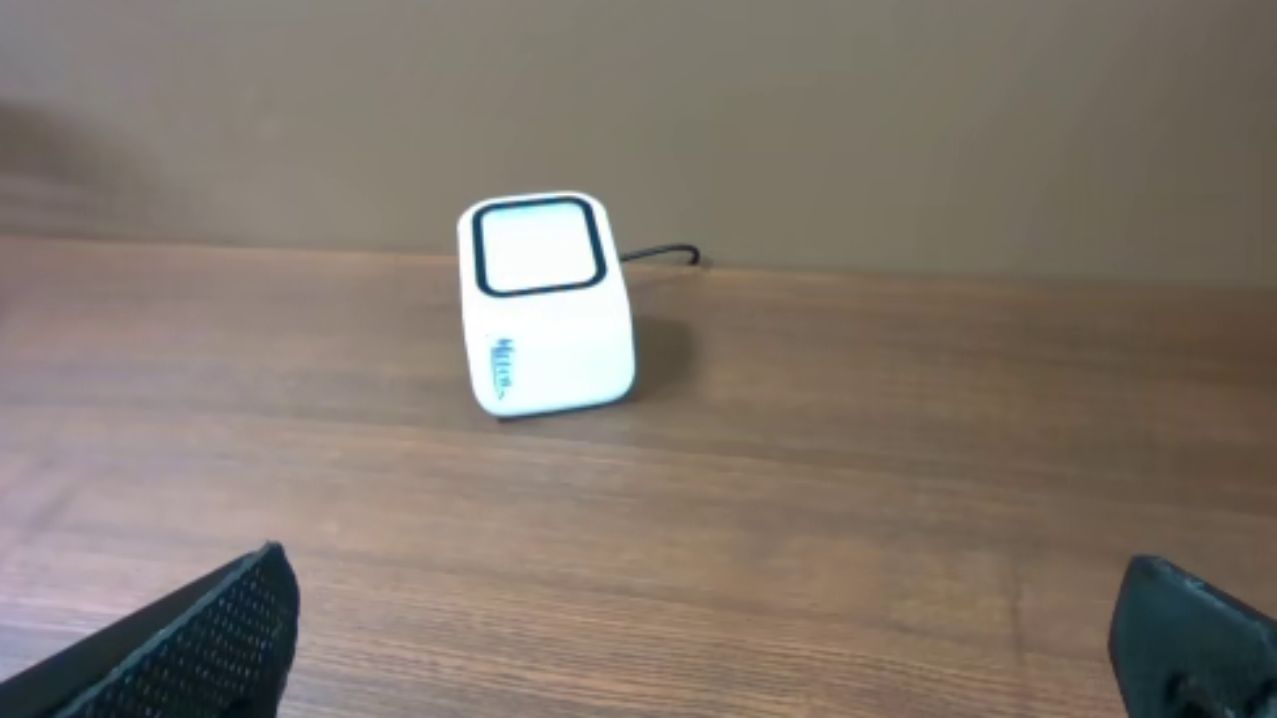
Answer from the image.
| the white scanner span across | 0.09 meters |
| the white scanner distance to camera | 0.46 meters |
